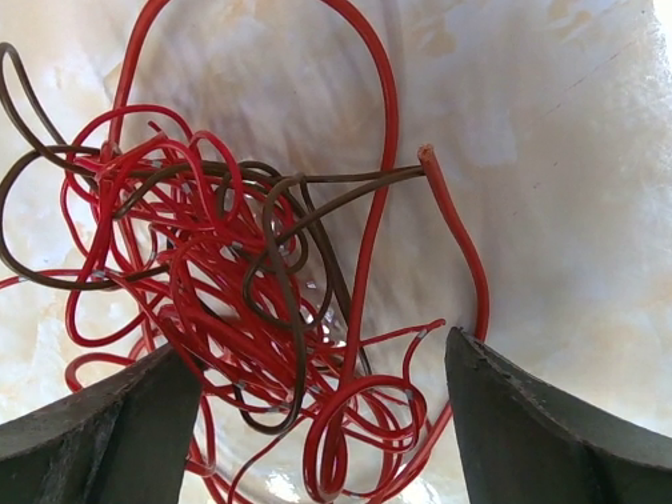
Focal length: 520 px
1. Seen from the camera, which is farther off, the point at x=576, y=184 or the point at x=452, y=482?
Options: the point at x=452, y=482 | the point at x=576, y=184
the point at x=452, y=482
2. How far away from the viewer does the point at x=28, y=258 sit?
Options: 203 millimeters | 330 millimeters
203 millimeters
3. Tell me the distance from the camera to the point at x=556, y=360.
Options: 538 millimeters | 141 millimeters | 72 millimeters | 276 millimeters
141 millimeters
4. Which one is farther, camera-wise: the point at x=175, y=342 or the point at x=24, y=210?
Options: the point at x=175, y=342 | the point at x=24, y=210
the point at x=24, y=210
